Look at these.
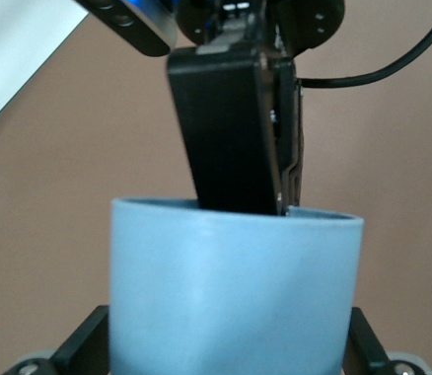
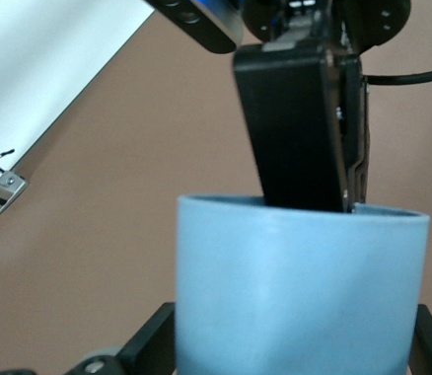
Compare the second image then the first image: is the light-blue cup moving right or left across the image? left
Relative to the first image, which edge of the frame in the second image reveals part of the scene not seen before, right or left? left
